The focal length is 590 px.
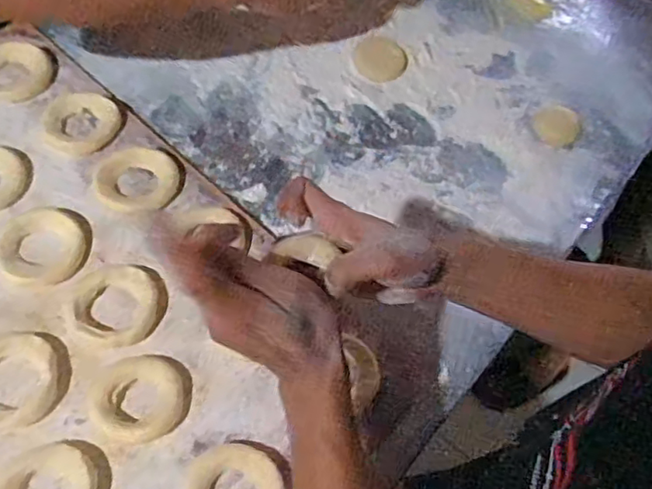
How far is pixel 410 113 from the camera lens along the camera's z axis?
69.0cm

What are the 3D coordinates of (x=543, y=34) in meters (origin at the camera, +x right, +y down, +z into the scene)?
(0.283, -0.273, 0.769)

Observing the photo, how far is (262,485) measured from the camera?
1.484 feet

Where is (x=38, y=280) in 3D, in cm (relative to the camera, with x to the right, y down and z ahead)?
(-25.3, 3.2, 52.1)

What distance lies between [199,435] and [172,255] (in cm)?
21.8

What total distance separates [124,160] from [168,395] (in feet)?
0.805

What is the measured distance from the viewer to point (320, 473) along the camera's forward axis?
35.9cm

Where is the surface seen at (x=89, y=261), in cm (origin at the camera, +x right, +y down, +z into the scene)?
(-21.3, 1.6, 53.5)

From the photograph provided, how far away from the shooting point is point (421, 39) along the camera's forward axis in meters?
0.747

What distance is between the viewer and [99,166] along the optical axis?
1.921 ft

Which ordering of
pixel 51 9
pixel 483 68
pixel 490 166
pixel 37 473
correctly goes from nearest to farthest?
pixel 37 473
pixel 51 9
pixel 490 166
pixel 483 68

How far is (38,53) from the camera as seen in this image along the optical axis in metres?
0.653

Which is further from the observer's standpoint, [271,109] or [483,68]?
[483,68]

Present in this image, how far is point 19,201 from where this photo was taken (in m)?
0.563

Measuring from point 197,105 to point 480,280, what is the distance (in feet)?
1.288

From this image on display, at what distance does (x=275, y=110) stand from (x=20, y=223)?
28.6cm

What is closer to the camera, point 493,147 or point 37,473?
point 37,473

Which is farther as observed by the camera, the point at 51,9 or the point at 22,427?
the point at 51,9

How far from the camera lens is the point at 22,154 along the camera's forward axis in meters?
0.592

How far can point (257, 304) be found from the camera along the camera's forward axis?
0.342m

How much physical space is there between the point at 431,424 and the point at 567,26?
572mm

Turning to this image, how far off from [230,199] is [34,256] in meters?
0.187

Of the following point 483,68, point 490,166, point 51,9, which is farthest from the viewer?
point 483,68
